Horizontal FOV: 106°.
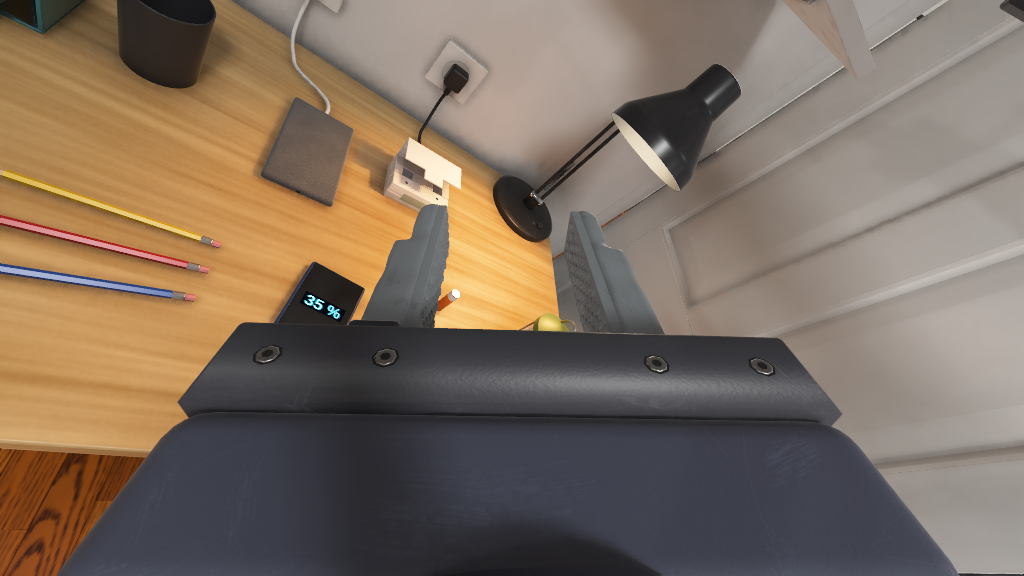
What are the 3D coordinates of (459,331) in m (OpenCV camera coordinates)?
(-0.010, 0.009, 0.078)

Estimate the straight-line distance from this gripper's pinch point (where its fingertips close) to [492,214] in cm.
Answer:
65.1

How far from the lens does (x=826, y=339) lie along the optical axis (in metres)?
0.61

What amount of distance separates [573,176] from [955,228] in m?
0.63

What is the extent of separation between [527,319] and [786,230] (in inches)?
19.87

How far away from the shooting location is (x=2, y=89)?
0.36 m

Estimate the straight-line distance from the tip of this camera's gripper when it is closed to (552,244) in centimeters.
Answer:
98.8

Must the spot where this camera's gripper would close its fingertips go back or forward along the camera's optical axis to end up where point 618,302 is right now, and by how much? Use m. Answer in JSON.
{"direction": "back", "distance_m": 0.053}

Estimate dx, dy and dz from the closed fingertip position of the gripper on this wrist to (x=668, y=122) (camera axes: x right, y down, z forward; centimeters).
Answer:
(18.2, -16.7, 28.9)

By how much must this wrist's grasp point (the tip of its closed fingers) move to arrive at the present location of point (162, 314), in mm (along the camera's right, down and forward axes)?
(-329, 49, 207)

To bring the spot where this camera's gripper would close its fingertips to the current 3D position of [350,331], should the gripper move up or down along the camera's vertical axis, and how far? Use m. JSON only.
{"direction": "down", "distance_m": 0.033}

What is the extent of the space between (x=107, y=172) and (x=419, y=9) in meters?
0.48

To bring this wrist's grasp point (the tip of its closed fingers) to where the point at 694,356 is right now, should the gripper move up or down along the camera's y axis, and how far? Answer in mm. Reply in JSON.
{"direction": "down", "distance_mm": 38}

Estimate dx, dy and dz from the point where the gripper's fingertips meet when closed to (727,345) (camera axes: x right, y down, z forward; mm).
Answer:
(45, 36, -83)

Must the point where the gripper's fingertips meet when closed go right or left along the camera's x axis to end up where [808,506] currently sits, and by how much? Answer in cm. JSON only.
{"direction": "right", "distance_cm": 4.2}

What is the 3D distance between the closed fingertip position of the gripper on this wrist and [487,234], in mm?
604

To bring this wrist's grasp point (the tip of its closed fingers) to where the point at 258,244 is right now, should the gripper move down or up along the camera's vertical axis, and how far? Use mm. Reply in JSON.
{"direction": "up", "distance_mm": 27}

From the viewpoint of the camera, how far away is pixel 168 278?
15.14 inches

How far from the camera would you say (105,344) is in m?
0.33

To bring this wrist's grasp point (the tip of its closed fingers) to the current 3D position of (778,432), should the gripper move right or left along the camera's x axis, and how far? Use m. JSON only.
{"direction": "right", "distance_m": 0.044}
